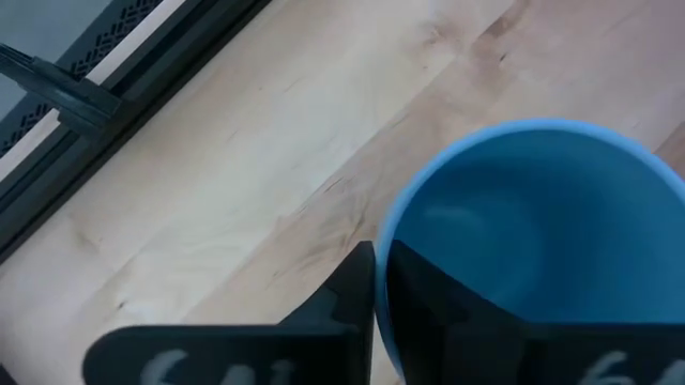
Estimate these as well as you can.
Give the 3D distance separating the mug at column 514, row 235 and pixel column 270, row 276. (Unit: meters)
The distance is about 0.121m.
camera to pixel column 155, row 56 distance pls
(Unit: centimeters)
Pixel column 155, row 56 sits about 17.4cm away.
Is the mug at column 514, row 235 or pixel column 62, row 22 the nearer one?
The mug at column 514, row 235 sits closer.
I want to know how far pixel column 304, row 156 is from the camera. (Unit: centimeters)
About 18.6cm from the camera.
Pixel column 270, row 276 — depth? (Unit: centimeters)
Its depth is about 18.4cm.
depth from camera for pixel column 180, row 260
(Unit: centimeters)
18.8cm.
